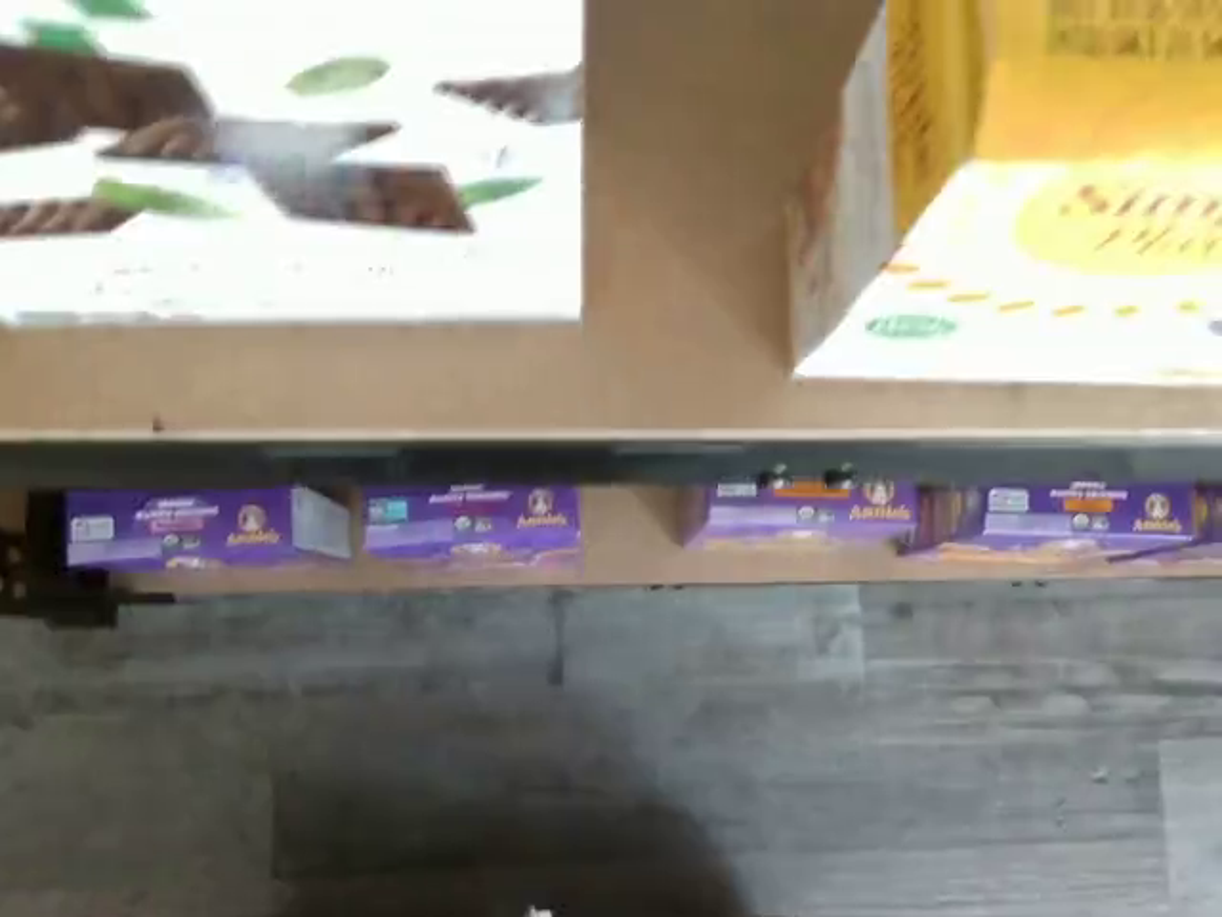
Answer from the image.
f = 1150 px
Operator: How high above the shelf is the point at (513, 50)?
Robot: 0.136 m
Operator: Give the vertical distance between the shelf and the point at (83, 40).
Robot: 0.142 m
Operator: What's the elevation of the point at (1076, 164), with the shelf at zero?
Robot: 0.134 m
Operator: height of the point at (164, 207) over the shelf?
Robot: 0.083 m
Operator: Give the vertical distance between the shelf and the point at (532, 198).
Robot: 0.083 m
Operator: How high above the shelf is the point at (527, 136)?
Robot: 0.109 m
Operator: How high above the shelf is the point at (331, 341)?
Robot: 0.000 m
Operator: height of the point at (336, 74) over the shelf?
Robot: 0.132 m
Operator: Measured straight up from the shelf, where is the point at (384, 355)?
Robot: 0.000 m
